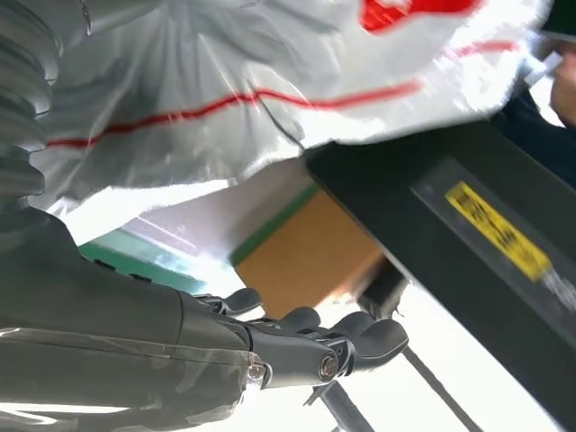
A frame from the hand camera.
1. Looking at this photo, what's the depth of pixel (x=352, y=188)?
Roughly 36.6 cm from the viewpoint.
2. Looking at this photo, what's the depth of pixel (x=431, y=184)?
Roughly 34.4 cm from the viewpoint.
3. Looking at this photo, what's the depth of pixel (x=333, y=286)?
Roughly 47.9 cm from the viewpoint.
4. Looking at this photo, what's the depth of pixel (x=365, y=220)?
Roughly 35.4 cm from the viewpoint.
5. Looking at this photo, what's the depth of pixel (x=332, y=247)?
Roughly 48.4 cm from the viewpoint.
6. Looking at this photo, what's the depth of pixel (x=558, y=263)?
Roughly 30.1 cm from the viewpoint.
